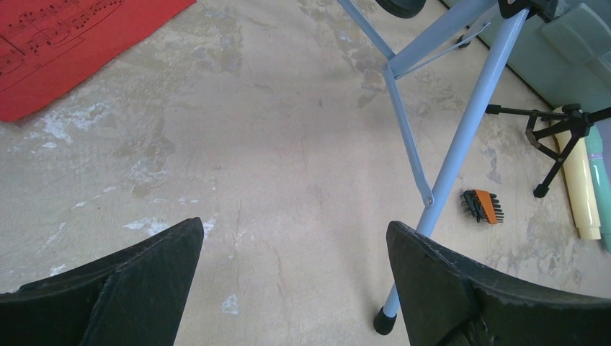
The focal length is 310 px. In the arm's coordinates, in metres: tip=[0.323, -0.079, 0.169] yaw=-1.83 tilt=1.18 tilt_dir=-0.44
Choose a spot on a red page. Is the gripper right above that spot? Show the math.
Red page: pixel (64, 36)
Where the gripper would land: (232, 247)
Error right in the image ≈ -0.160 m
Error up in the image ≈ 0.172 m
Image right, in the arm's axes = (cos(yaw), sin(yaw)) = (cos(-1.83), sin(-1.83)) = (-0.256, -0.967)
Image up, in the arm's axes = (-sin(yaw), cos(yaw)) = (0.967, -0.256)
Move = error right × image right + error up × image up = -0.160 × (-0.256, -0.967) + 0.172 × (0.967, -0.256) = (0.207, 0.111) m
Target = tip + move = (0.323, -0.079) + (0.207, 0.111) = (0.530, 0.032) m
Length of the move = √(0.207² + 0.111²) = 0.235 m
Lined up (within 0.02 m)? 0.235 ≥ 0.02, so no
